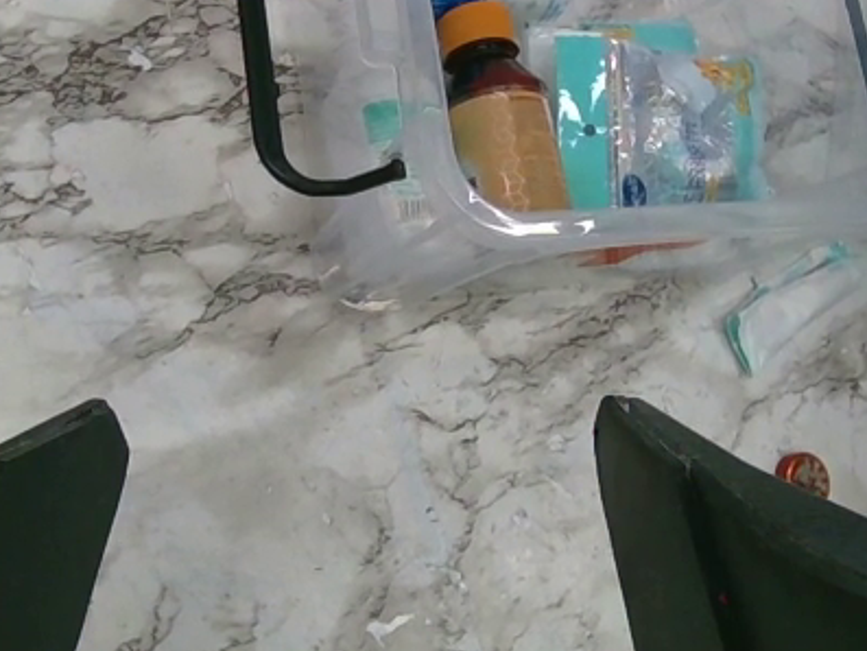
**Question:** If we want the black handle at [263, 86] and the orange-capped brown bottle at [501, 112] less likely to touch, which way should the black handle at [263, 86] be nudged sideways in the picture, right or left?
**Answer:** left

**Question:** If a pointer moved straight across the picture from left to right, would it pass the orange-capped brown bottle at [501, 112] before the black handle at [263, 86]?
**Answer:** no

